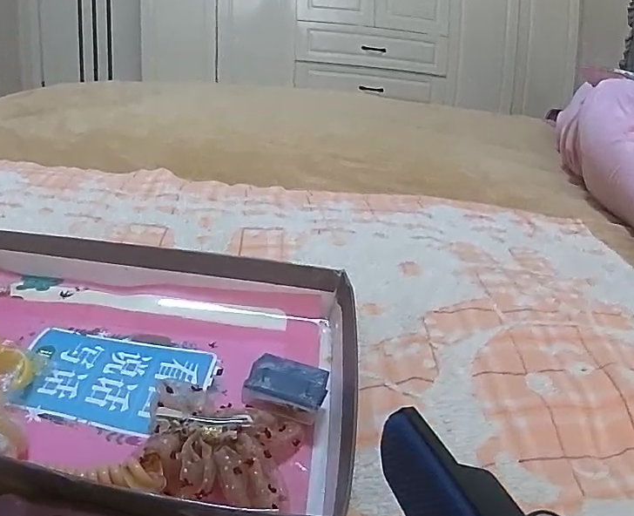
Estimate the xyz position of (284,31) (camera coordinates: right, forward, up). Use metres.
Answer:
(-0.115, 2.513, 1.120)

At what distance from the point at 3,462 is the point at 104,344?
0.147 metres

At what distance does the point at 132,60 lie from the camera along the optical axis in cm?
297.3

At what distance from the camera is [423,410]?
1.023 feet

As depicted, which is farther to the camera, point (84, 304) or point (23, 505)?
point (84, 304)

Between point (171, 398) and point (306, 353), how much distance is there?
118mm

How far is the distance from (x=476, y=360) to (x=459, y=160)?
0.691 m

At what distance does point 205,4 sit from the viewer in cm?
243.6

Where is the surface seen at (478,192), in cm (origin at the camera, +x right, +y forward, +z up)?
(25.2, 79.5, 9.8)

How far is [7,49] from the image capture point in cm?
274.8

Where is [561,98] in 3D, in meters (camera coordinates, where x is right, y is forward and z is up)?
(1.394, 2.646, 0.845)

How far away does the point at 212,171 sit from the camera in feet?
2.355

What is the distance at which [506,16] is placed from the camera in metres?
2.480

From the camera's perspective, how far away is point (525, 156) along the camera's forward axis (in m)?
1.153

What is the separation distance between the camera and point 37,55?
2947mm

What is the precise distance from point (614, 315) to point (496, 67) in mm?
2465

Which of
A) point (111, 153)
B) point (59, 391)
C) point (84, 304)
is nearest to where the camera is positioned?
point (59, 391)

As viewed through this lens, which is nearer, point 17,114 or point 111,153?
point 111,153

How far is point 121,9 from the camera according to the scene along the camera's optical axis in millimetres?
2842

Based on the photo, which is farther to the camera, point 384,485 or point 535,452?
point 535,452

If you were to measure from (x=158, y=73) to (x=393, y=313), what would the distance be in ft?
8.232

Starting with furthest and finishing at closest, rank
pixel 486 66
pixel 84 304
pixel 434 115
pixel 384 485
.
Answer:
pixel 486 66, pixel 434 115, pixel 84 304, pixel 384 485

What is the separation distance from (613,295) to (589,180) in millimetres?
437
